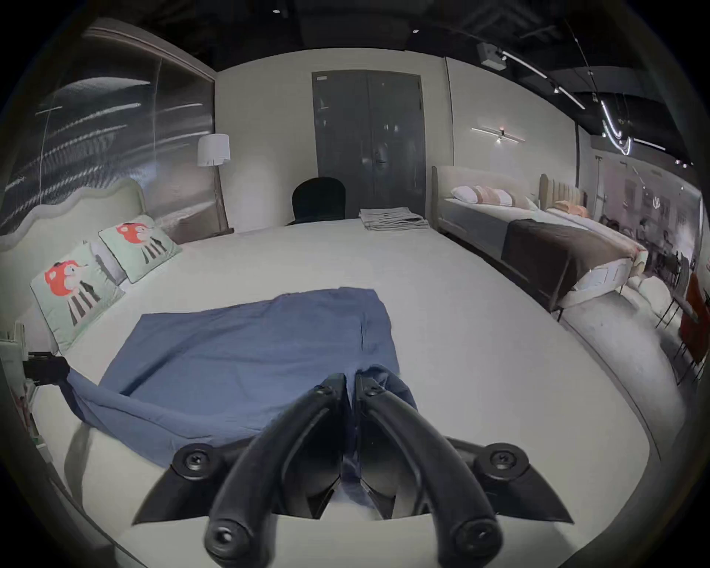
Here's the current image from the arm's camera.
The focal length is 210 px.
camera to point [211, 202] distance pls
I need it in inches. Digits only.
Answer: 80.4
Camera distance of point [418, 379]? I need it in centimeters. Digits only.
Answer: 25.7
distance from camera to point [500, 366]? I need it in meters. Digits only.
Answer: 0.253
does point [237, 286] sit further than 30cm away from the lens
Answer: yes
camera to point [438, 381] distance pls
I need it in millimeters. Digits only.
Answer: 250
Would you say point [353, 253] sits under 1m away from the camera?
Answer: yes
